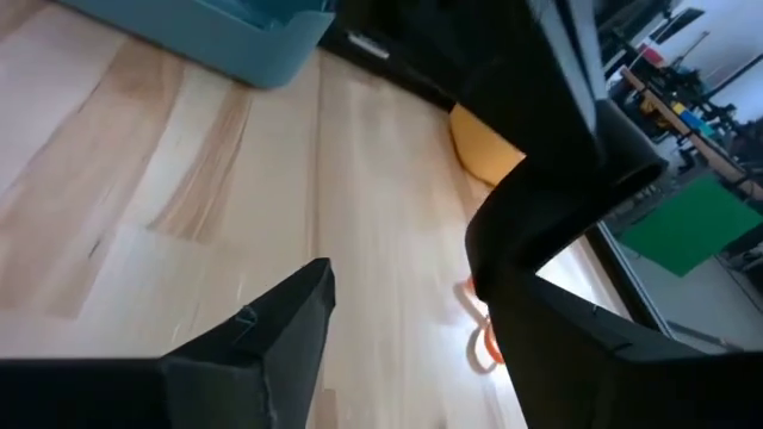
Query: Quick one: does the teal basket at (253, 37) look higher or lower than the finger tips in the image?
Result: Higher
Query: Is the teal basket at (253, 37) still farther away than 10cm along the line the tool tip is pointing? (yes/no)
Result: Yes
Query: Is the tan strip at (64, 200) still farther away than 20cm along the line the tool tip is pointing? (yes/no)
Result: No
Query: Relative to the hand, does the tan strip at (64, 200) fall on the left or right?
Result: left
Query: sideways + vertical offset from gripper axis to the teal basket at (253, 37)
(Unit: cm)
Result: 9.8 to the left and 7.5 up
